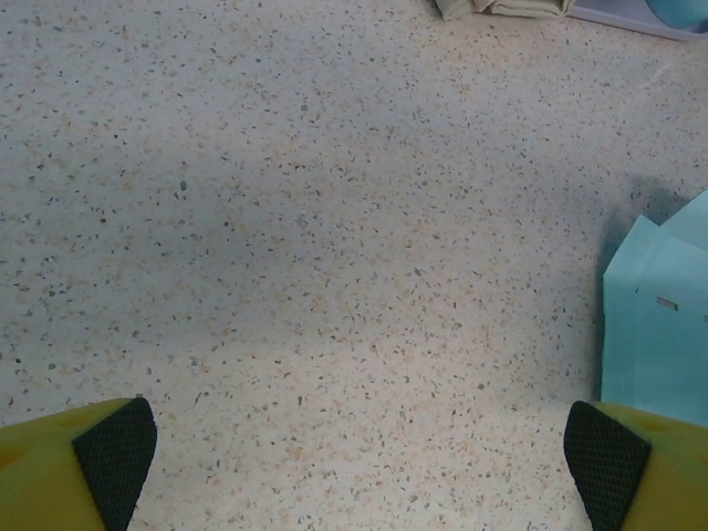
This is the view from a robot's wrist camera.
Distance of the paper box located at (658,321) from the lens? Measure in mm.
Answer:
299
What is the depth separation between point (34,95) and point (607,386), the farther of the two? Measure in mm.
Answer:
60
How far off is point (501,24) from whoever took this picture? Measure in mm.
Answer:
325
